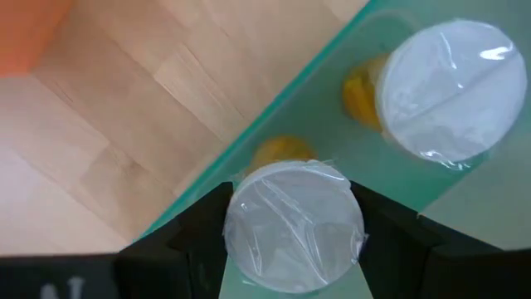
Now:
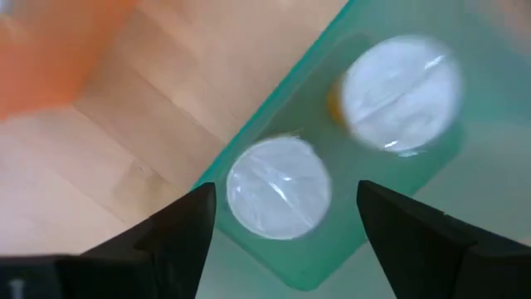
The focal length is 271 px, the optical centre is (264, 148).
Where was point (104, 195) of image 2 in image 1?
[72, 183]
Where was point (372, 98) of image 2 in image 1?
[414, 97]
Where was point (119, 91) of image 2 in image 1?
[89, 61]
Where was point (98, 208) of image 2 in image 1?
[65, 197]
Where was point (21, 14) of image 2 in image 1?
out of view
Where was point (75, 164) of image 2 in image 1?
[37, 145]
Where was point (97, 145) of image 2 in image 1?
[63, 125]
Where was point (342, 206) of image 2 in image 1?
hidden
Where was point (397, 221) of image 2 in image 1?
on the gripper
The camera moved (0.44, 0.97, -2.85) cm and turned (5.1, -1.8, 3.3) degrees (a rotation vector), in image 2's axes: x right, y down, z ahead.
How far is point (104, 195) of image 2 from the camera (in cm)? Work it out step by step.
Match in image 1: (72, 183)
Lens distortion: small
Corrected for the turn = (72, 183) rotated by (-5.1, 1.8, -3.3) degrees = (84, 218)
Shift in y = 218 − 195 = 23 px
Pixels from centre = 218 − 148 = 70 px
Depth = (focal length × move down − pixels from centre × move ahead) ÷ shift = (271 × 0.97 − 70 × (-2.85)) ÷ 23 = (262.87 − (-199.5)) ÷ 23 = 462.37 ÷ 23 = 20.1 cm
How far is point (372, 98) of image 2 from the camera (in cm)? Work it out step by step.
Match in image 1: (414, 97)
Lens distortion: small
Corrected for the turn = (414, 97) rotated by (-5.1, 1.8, -3.3) degrees = (421, 112)
Shift in x = 421 − 372 = 49 px
Pixels from centre = 421 − 264 = 157 px
Depth = (focal length × move right − pixels from centre × move ahead) ÷ shift = (271 × 0.44 − 157 × (-2.85)) ÷ 49 = (119.24 − (-447.45)) ÷ 49 = 566.69 ÷ 49 = 11.6 cm
